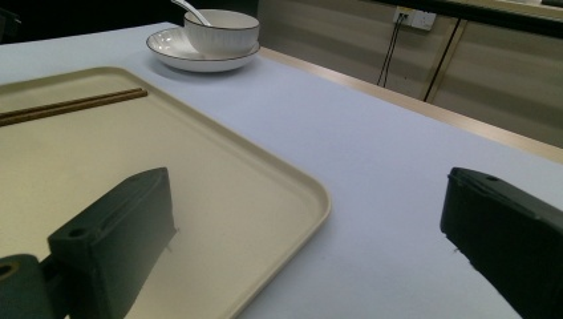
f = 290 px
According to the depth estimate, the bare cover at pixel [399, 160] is 31.4 cm from the camera.
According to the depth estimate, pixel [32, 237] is 19.7 cm from the camera.
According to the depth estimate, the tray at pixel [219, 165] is 27.4 cm from the camera.
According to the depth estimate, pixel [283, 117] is 36.1 cm from the camera.
